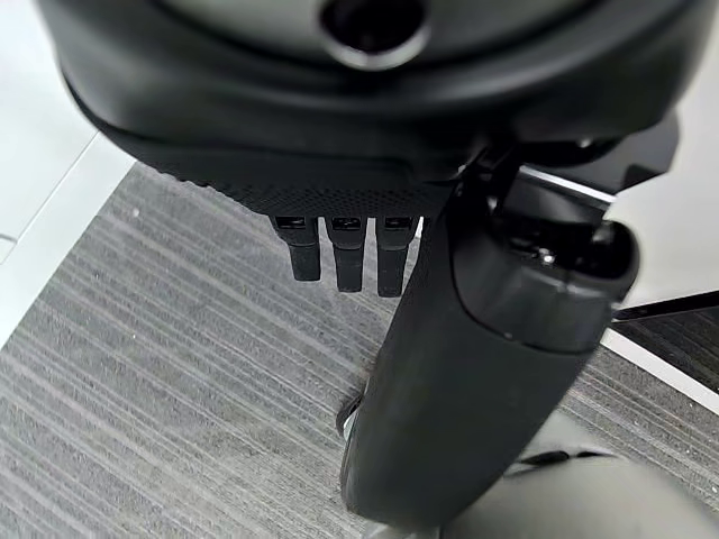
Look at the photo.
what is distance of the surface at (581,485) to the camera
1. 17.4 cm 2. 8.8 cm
2
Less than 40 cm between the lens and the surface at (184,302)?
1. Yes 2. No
2
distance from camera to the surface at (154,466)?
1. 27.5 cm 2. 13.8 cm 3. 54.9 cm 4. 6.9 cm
3
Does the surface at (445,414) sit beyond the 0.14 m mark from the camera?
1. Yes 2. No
2
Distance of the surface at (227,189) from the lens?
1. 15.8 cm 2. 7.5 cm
2
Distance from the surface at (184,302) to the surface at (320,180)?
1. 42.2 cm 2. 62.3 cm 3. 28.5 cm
2
